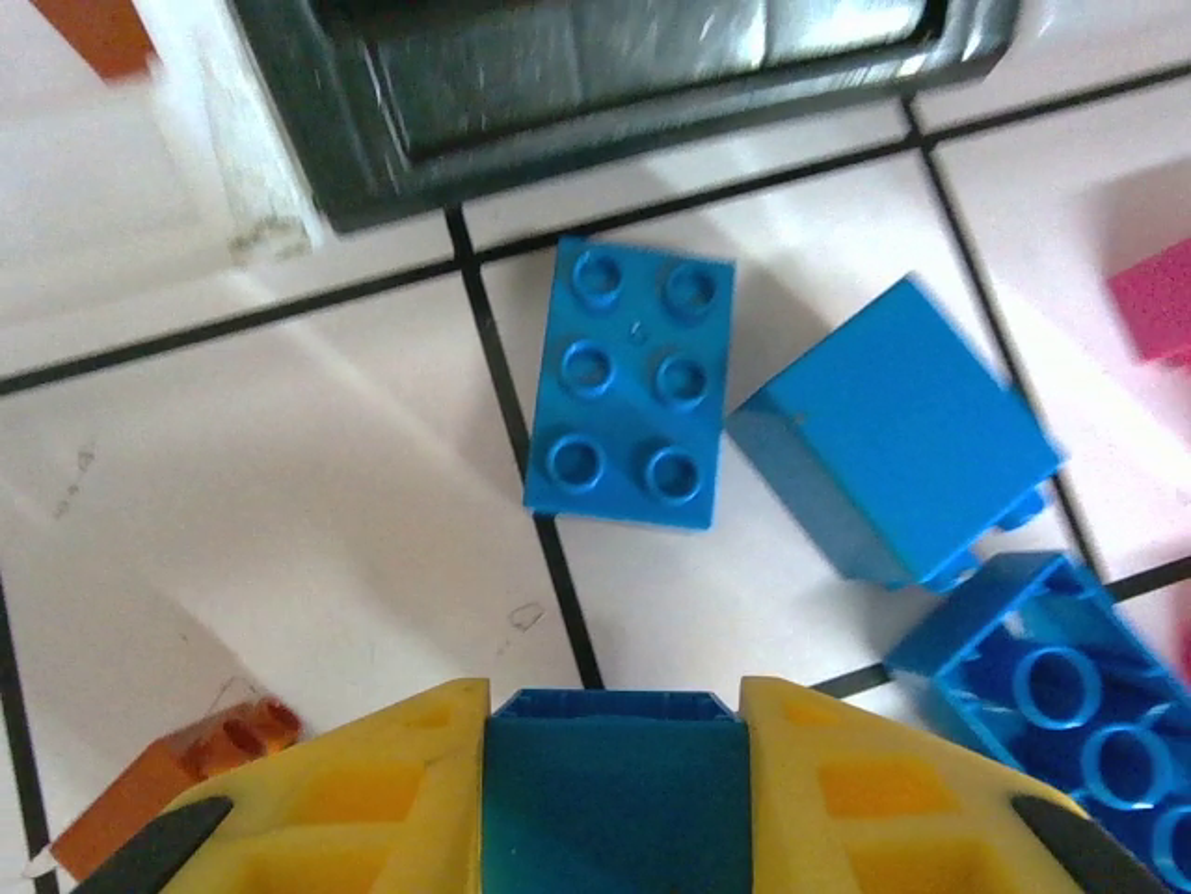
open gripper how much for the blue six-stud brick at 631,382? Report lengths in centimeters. Roughly 3.1 cm
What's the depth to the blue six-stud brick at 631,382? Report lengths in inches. Roughly 4.9 in
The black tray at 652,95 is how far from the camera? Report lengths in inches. Roughly 4.6 in
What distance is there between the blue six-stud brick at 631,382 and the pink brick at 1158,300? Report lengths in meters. Roughly 0.108 m
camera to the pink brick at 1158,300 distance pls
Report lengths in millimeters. Roughly 143 mm
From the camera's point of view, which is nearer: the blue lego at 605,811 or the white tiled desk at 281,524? The blue lego
